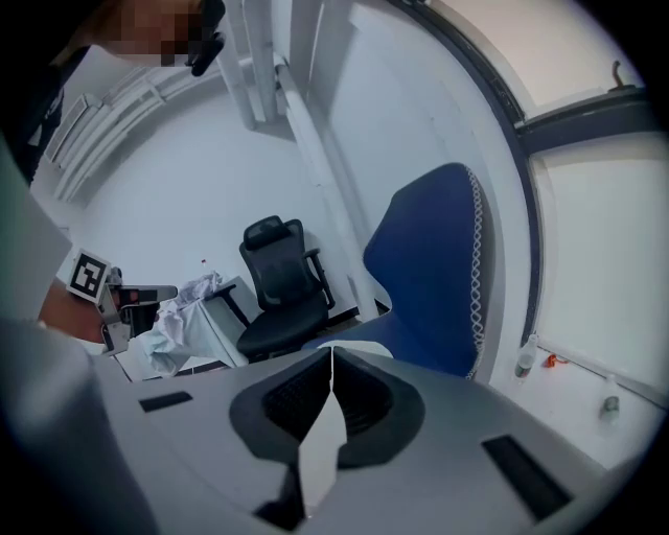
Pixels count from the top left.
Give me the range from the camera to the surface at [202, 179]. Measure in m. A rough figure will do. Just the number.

0.96

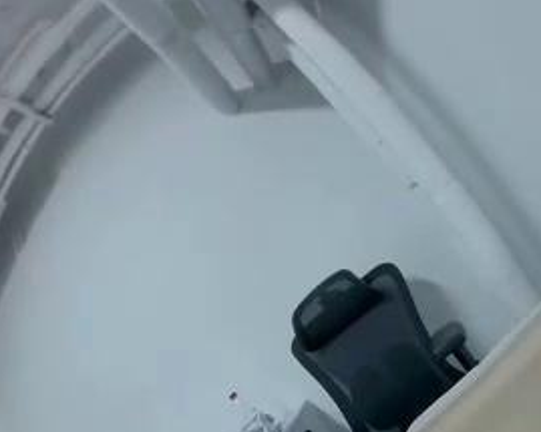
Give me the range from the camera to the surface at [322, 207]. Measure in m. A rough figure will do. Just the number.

1.21

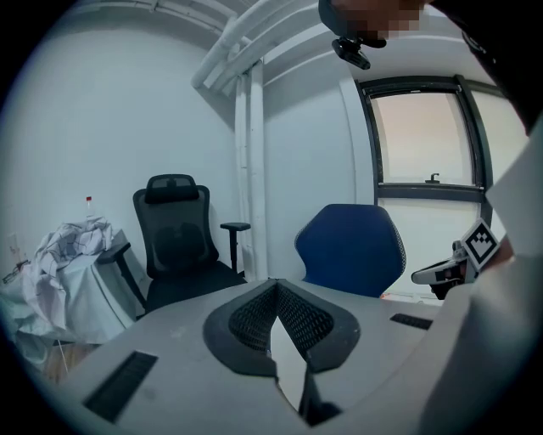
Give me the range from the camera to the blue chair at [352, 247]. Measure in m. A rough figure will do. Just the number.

0.45

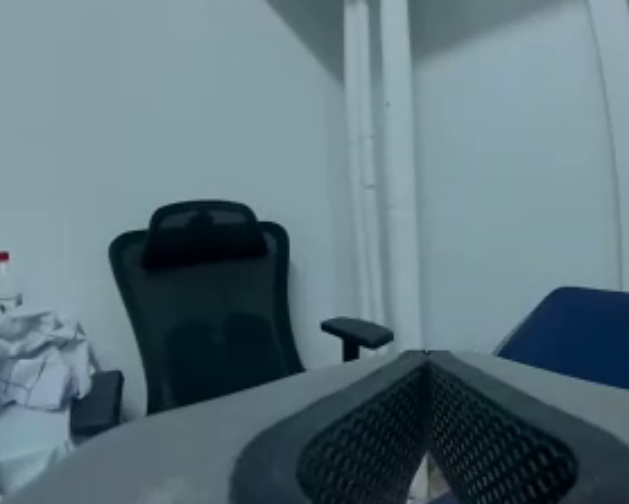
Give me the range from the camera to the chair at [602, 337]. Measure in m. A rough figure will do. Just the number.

0.50

